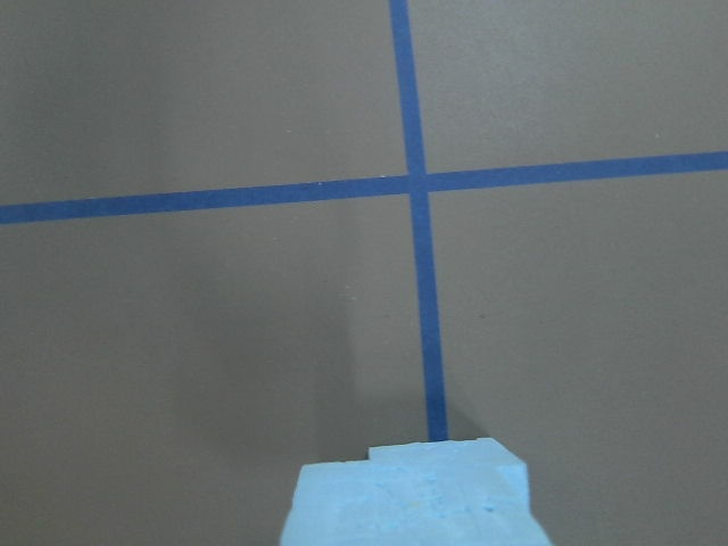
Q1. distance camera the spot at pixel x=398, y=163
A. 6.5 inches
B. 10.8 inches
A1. B.

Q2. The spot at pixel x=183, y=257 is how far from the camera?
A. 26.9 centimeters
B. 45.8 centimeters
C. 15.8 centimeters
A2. A.

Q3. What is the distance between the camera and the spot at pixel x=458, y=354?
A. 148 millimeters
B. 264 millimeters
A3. B.

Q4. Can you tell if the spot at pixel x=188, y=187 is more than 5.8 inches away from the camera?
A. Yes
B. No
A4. A.

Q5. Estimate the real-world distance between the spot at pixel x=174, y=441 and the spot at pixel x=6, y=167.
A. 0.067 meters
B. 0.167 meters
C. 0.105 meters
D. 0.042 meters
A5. B.

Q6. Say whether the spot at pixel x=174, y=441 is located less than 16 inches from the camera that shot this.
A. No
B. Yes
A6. B.

